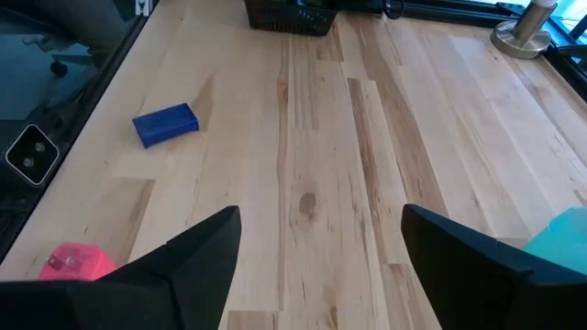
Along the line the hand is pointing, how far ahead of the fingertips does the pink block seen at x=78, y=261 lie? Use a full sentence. Along the gripper's pointing direction, the pink block seen at x=78, y=261 lies ahead of the fingertips by 0.074 metres.
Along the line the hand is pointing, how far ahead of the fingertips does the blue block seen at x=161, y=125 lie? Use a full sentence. Along the gripper's pointing direction, the blue block seen at x=161, y=125 lies ahead of the fingertips by 0.221 metres.
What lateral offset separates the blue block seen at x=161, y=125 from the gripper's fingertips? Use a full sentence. In the left-right direction, the blue block seen at x=161, y=125 is displaced from the claw by 0.162 metres to the left.
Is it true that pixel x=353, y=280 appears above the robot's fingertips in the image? No.
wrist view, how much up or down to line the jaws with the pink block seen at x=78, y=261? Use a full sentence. In end-effector coordinates, the vertical delta from the gripper's pointing axis to the pink block seen at x=78, y=261 is 0.081 metres down.
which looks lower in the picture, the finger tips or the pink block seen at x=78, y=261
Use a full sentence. In the picture, the pink block seen at x=78, y=261 appears lower than the finger tips.
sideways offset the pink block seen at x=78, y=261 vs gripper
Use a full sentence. The side offset from the fingertips to the pink block seen at x=78, y=261 works out to 0.167 metres to the left.
